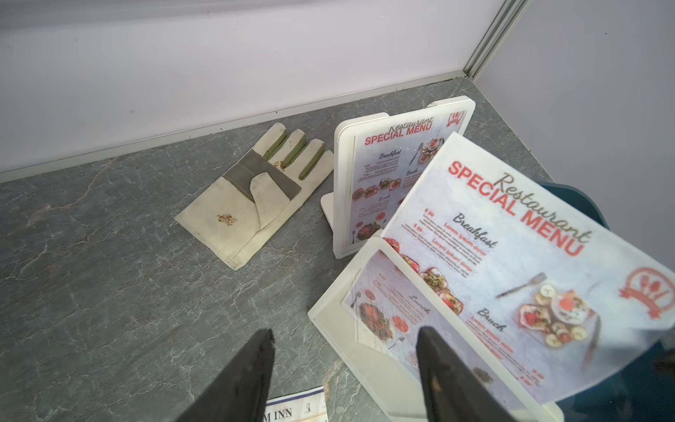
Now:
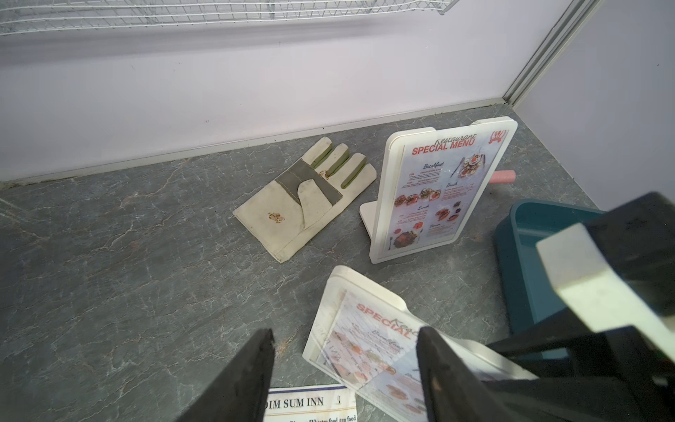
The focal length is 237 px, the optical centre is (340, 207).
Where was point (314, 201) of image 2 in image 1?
[269, 197]
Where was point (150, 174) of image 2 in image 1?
[65, 180]
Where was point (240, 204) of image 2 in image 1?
[184, 207]
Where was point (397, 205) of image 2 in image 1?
[355, 198]
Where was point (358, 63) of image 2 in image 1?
[306, 36]
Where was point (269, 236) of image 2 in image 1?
[220, 241]
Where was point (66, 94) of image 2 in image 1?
out of view
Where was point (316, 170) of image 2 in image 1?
[270, 161]
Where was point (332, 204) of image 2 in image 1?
[290, 198]
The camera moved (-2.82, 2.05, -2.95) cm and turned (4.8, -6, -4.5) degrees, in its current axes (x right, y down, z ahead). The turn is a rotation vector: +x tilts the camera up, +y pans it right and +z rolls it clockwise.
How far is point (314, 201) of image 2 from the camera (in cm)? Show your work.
In image 1: (269, 197)
Lens distortion: small
With the camera's turn undone = (269, 197) rotated by (-4.8, 6, 4.5) degrees = (296, 212)
Disparity in x = 296 − 314 = -18 px
Pixels from centre = 296 − 340 = -44 px
Depth = (focal length × move right − pixels from centre × move ahead) / disparity = (237 × (-2.82) − (-44) × (-2.95)) / (-18) = (-668.34 − 129.8) / (-18) = -798.14 / (-18) = 44.3 cm
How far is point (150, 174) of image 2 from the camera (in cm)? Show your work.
In image 1: (65, 180)
Lens distortion: small
With the camera's turn undone = (65, 180) rotated by (-4.8, 6, 4.5) degrees = (121, 184)
Disparity in x = 121 − 150 = -29 px
Pixels from centre = 121 − 340 = -219 px
Depth = (focal length × move right − pixels from centre × move ahead) / disparity = (237 × (-2.82) − (-219) × (-2.95)) / (-29) = (-668.34 − 646.05) / (-29) = -1314.39 / (-29) = 45.3 cm
